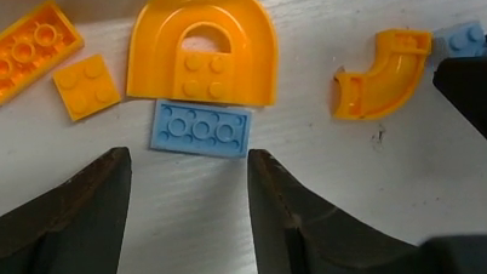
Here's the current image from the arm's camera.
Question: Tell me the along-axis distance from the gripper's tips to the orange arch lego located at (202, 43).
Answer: 3.2 centimetres

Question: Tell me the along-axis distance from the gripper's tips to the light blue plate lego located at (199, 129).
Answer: 1.2 centimetres

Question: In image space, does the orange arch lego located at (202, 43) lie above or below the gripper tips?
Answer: above

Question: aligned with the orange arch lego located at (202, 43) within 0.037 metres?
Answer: yes

